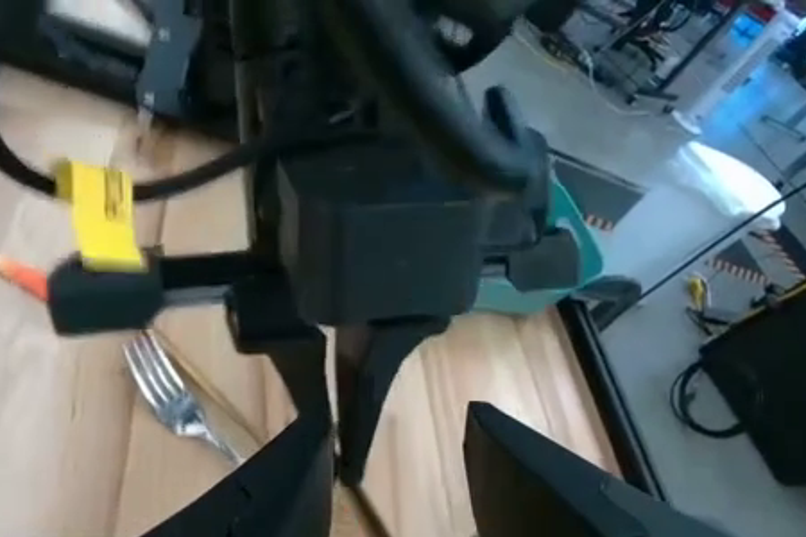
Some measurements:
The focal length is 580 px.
How long is a straight line from the fingertips to the teal bin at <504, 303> (inches)? Number only.
Answer:
16.7
How long is a straight line from the fingertips to the thin fork at <172, 403> (inches)? Number only.
Answer:
10.2
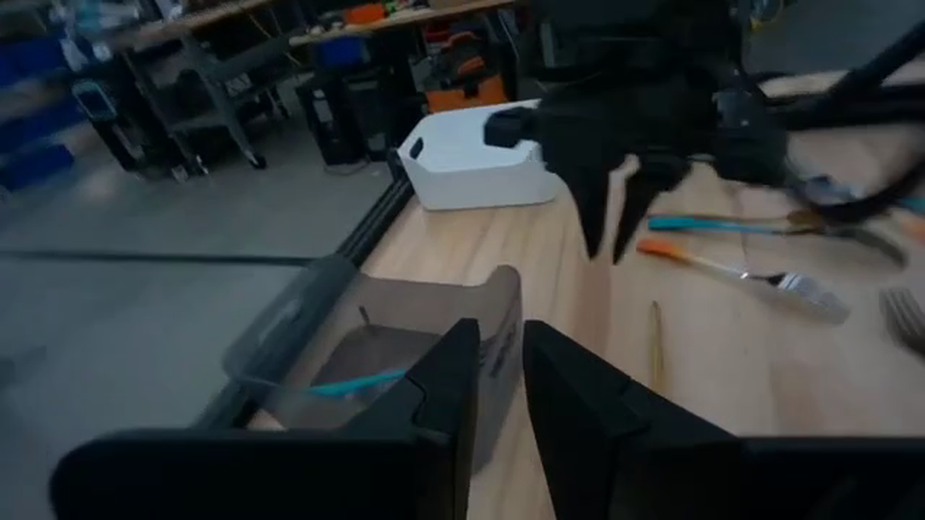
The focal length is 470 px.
How long is a straight line from the fingertips to the thin fork at <904, 315> (inches)? Number only.
Answer:
14.6
